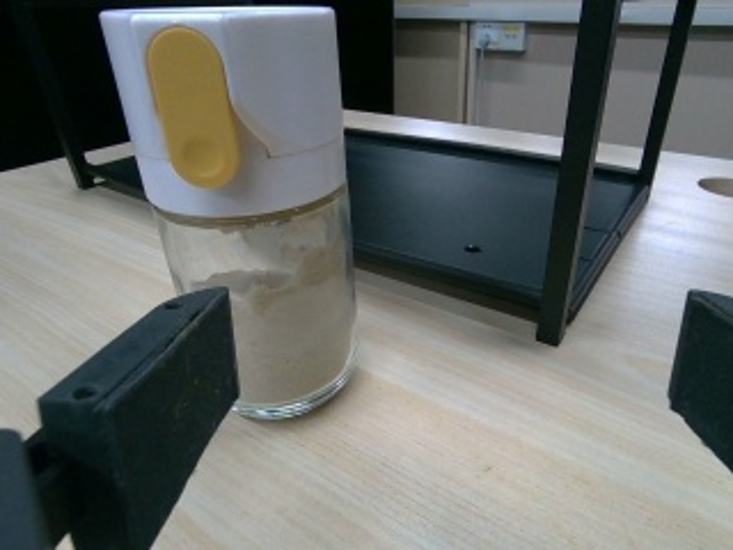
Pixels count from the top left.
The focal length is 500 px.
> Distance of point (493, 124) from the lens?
1.651 m
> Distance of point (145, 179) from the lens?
0.168 m
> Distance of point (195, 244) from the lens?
0.170 m
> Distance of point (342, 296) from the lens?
0.201 m
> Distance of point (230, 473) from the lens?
0.188 m
